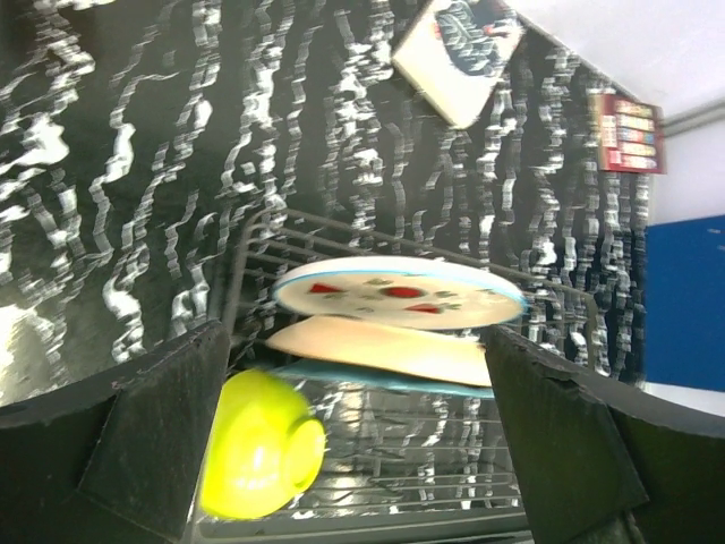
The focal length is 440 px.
Prompt: From the tips of the fingers, how far forward along the approach axis is the bowl at x=265, y=452? Report lengths in inches. Leave out the unit.
Response: 0.8

Prompt: Which way to the bowl at x=265, y=452 from the tool tip, left or right?
Response: left

